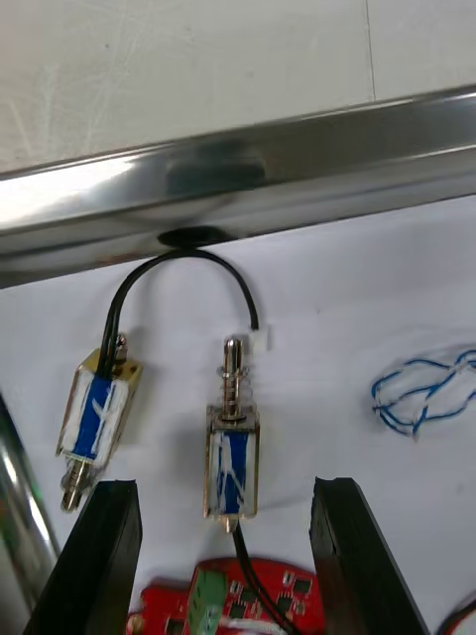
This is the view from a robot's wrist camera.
**What is the distance between point (228,288) and point (317,139), measured point to point? (Unit: m)**
0.049

**Not the pixel distance, the real one: how far is point (416,438) from point (142,401)? (Unit: m)**
0.091

**Please give distance of point (417,420) from point (332,106). (Unit: m)**
0.100

**Please report the distance between the lens and point (142,401). (Unit: m)**
0.122

**How far away does point (416,438) sit from the point where this was shot? (Unit: m)**
0.128

**How far is point (417,420) from where the picture was taken? (Unit: m)**
0.127

**Seen from the camera, which is farther off, point (297,267) or point (317,139)?**
point (297,267)

**Quick sanity check: point (228,288) more than 0.07 m out from the camera? Reply YES or NO.**
YES

